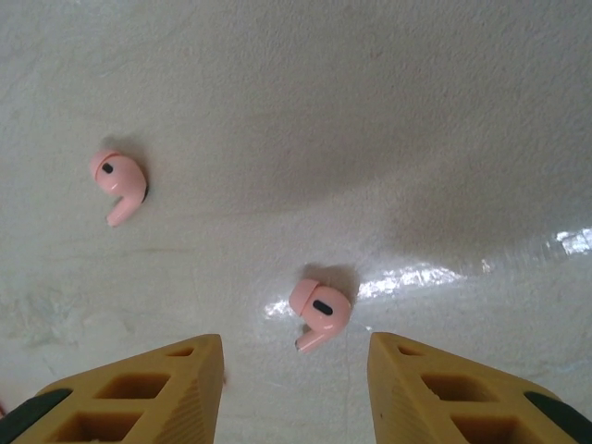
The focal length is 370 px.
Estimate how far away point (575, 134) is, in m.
0.088
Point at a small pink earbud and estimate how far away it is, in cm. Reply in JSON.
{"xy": [321, 305], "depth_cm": 11.9}
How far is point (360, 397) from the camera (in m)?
0.143
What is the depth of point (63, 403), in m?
0.060
